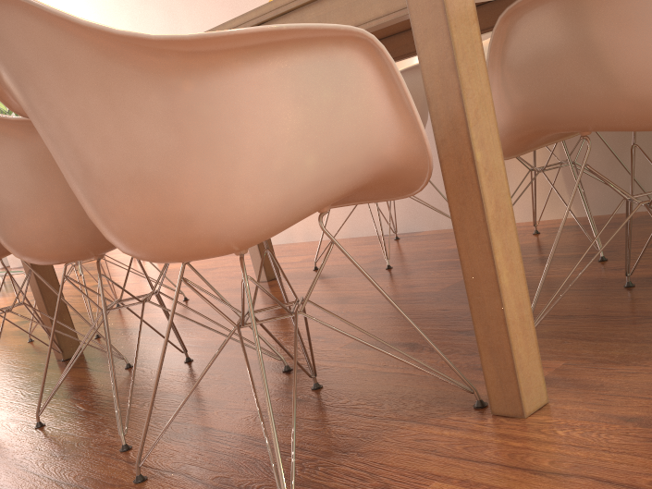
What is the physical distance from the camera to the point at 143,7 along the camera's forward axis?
16.5 feet

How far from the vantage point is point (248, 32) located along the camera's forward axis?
110 centimetres

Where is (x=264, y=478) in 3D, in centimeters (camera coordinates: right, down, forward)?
(-11, 42, 143)

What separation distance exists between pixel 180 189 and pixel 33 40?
28 centimetres

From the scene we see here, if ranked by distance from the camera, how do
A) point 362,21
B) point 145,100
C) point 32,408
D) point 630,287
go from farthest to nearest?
point 32,408 > point 630,287 > point 362,21 > point 145,100

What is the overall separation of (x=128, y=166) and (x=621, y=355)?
3.32 feet

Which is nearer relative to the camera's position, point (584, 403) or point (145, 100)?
point (145, 100)

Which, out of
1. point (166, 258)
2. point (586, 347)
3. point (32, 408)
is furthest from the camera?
point (32, 408)

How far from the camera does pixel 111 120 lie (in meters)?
1.20

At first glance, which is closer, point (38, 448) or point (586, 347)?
point (586, 347)

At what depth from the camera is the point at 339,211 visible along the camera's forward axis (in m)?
4.24

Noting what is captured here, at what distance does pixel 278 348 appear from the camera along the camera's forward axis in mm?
2336

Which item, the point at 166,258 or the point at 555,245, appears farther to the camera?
the point at 555,245

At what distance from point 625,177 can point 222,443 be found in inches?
79.0

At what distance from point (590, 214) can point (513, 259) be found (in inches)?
48.1

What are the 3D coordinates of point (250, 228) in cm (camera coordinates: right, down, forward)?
(-12, -2, 128)

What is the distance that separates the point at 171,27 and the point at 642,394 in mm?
4042

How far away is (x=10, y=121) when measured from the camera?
1699 millimetres

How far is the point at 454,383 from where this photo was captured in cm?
150

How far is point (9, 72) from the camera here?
129 centimetres

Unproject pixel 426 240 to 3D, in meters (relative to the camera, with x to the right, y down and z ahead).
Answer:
(0.44, -0.01, 3.56)

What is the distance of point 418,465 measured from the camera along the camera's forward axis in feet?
4.36

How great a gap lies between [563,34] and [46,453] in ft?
4.73
